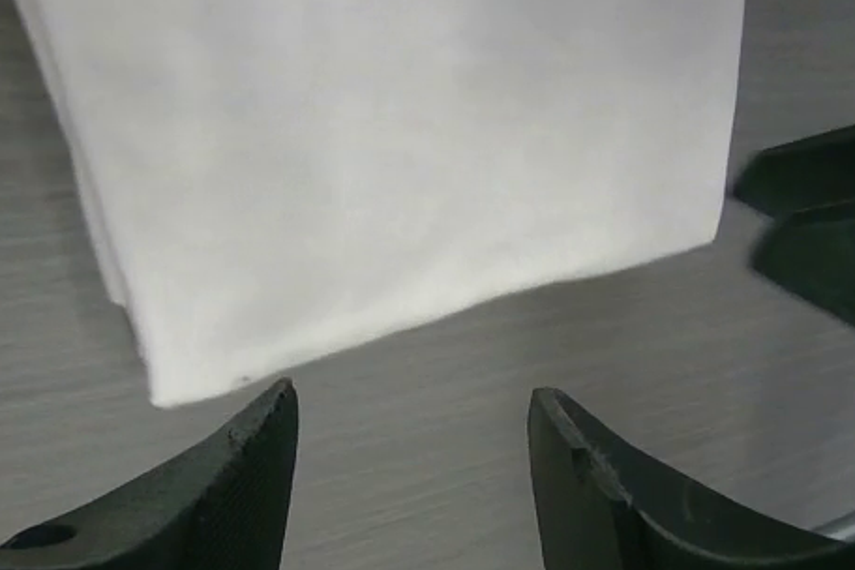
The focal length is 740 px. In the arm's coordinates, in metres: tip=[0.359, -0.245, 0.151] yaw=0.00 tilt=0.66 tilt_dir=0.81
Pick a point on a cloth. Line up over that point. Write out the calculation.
Cloth: pixel (372, 92)
Going straight down, the gripper lands at: (256, 236)
Offset right in the image ≈ 0.041 m
Offset up in the image ≈ 0.044 m
Image right, in the arm's axes = (cos(yaw), sin(yaw)) = (cos(0.00), sin(0.00)) = (1.000, 0.000)
Image up, in the arm's axes = (-sin(yaw), cos(yaw)) = (0.000, 1.000)
Move = offset right · image right + offset up · image up = 0.041 · (1.000, 0.000) + 0.044 · (0.000, 1.000) = (0.041, 0.044) m
New position = tip + move = (0.359, -0.245) + (0.041, 0.044) = (0.400, -0.201) m
Length of the move = √(0.041² + 0.044²) = 0.060 m
Lined up before moving (within 0.02 m)? 0.060 ≥ 0.02, so no
